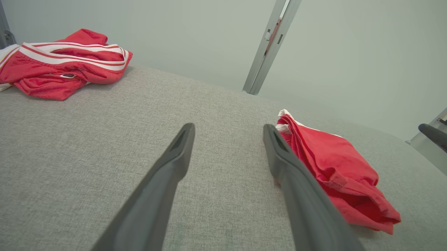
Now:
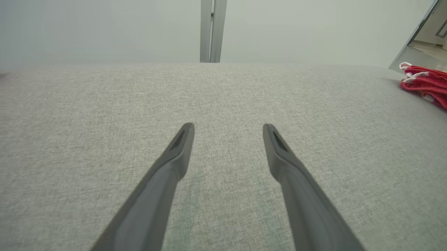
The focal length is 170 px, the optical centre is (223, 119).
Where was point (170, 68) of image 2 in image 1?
[230, 93]
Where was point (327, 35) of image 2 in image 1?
[356, 96]
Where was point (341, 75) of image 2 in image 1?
[352, 132]
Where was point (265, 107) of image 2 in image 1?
hidden
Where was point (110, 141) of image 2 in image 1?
[200, 126]
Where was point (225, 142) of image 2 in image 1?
[259, 146]
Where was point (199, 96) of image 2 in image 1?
[248, 116]
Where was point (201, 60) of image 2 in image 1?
[243, 89]
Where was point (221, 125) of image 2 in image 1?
[258, 137]
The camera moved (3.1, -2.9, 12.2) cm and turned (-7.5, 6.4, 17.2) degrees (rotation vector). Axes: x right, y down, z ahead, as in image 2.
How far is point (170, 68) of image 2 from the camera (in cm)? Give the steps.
In image 1: (230, 93)
Lens distortion: small
Corrected for the turn = (230, 93) rotated by (7.5, -6.4, -17.2) degrees = (199, 72)
Disparity in x = 199 - 170 = 29 px
Pixels from centre = 199 - 223 = -24 px
Depth = (focal length * move right - pixels from centre * move ahead) / disparity = (170 * 3.1 - (-24) * 12.2) / 29 = (527 - (-292.8)) / 29 = 819.8 / 29 = 28.3 cm
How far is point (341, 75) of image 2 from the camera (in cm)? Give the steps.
In image 1: (352, 132)
Lens distortion: small
Corrected for the turn = (352, 132) rotated by (7.5, -6.4, -17.2) degrees = (321, 76)
Disparity in x = 321 - 341 = -20 px
Pixels from centre = 321 - 223 = 98 px
Depth = (focal length * move right - pixels from centre * move ahead) / disparity = (170 * 3.1 - 98 * 12.2) / (-20) = (527 - 1195.6) / (-20) = -668.6 / (-20) = 33.4 cm
